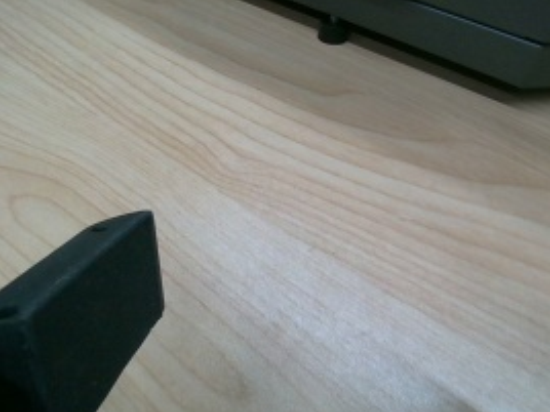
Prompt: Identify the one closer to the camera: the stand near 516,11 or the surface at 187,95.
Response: the stand near 516,11

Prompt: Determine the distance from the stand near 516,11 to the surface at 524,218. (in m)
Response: 0.098 metres

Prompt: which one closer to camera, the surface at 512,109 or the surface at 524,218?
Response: the surface at 524,218

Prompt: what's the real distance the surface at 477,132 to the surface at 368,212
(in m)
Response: 0.079 metres

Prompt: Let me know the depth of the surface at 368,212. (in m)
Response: 0.178 metres

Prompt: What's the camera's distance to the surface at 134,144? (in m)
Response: 0.214 metres

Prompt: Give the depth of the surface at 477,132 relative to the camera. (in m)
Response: 0.208 metres

